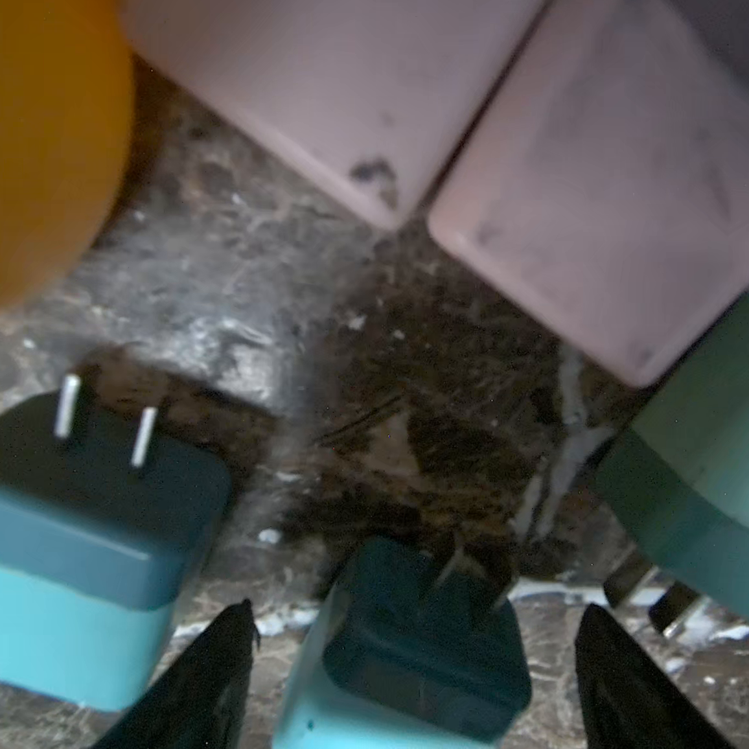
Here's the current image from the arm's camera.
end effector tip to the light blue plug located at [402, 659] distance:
0.5 in
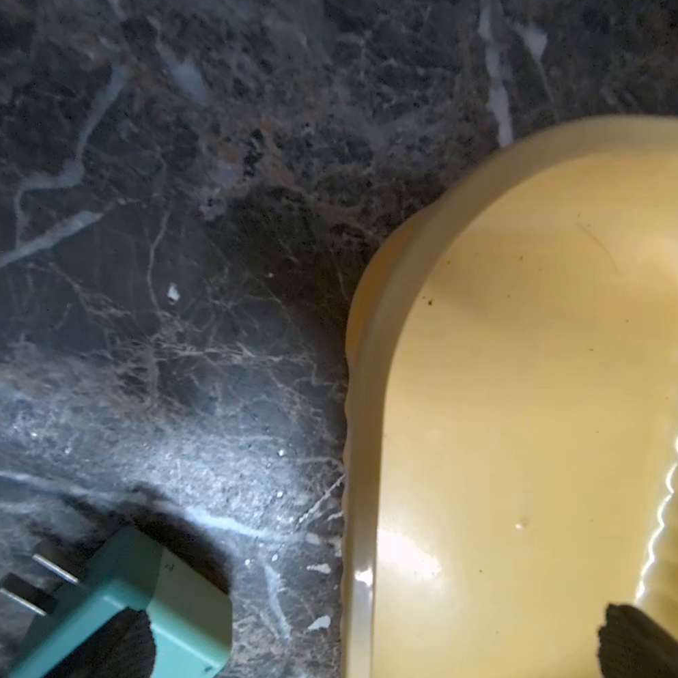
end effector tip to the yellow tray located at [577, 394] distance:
4.4 in
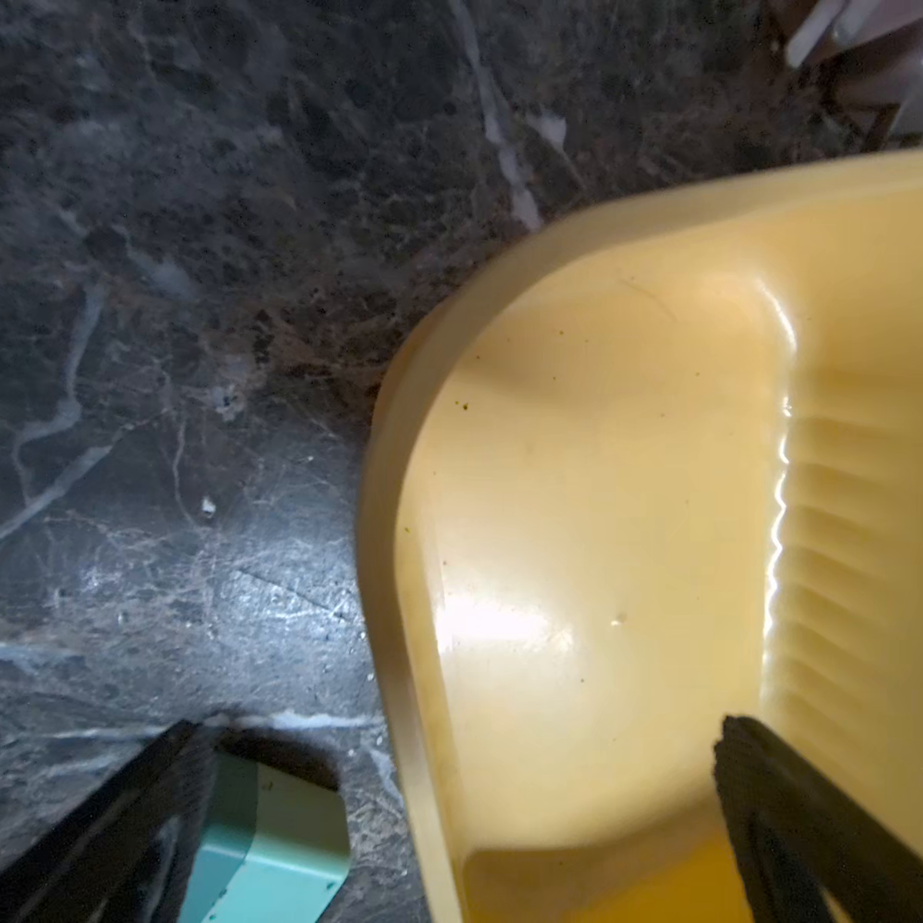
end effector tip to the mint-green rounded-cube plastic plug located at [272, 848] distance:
3.0 in
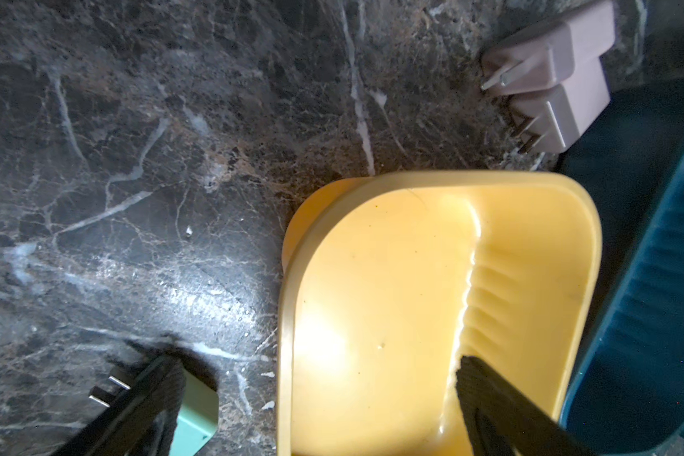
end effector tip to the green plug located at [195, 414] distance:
3.8 in
